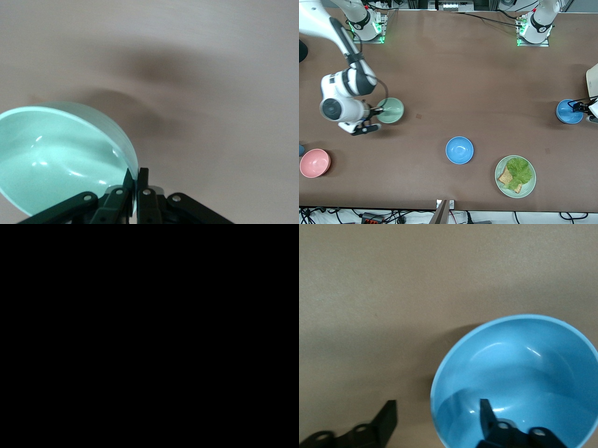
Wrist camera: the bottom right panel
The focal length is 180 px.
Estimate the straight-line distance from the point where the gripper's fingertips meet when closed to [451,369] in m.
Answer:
0.035

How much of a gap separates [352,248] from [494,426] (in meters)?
0.181

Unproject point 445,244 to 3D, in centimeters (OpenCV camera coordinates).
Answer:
(-0.4, -8.3, 15.9)

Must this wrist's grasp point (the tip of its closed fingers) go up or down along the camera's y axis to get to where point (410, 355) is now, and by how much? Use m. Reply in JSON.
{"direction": "up", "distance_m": 0.045}

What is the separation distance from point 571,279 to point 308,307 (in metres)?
0.248

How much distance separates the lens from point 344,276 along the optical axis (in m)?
0.163

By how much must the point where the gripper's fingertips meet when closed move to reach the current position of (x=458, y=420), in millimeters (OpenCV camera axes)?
(18, 16, 7)

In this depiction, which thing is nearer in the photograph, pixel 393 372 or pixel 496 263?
pixel 496 263

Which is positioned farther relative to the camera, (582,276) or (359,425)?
(582,276)

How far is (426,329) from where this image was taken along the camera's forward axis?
0.575 ft

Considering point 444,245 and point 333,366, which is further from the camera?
point 333,366

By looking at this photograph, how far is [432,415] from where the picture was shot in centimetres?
13.9

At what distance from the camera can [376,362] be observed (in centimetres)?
18.1

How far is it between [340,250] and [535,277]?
178 mm

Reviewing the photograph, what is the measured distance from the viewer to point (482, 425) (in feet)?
0.453

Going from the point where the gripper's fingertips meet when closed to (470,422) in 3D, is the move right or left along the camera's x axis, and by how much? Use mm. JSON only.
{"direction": "right", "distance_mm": 31}

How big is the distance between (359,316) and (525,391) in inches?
7.15

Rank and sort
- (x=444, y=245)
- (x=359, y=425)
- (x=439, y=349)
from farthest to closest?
(x=439, y=349) → (x=444, y=245) → (x=359, y=425)

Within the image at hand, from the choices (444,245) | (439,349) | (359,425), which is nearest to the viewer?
(359,425)

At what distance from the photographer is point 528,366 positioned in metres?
0.181

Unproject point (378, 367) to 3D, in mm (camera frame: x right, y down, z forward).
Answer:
(-72, 30, 183)

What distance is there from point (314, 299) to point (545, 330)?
20.7 centimetres

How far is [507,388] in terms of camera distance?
18.7cm

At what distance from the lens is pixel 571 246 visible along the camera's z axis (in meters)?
0.162

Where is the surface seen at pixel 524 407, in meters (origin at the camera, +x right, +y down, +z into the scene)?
(0.078, 0.072, 0.187)

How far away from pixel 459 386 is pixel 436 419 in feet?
0.153

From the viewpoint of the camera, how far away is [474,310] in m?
0.173
